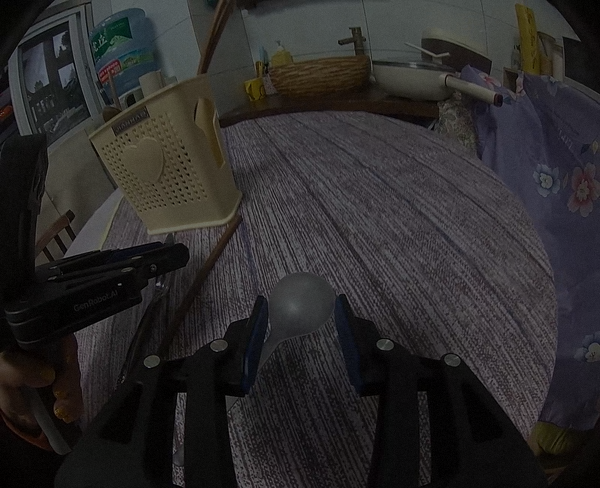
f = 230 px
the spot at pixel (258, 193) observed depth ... 270 mm.
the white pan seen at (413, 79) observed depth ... 462 mm.
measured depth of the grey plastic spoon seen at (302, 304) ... 116 mm.
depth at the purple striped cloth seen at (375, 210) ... 213 mm.
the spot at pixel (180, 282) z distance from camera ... 189 mm.
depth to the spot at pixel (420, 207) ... 207 mm.
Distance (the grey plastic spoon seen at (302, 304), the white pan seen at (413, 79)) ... 669 mm.
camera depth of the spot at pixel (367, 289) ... 156 mm.
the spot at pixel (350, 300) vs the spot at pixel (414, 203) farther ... The spot at pixel (414, 203).
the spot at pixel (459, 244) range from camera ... 165 mm.
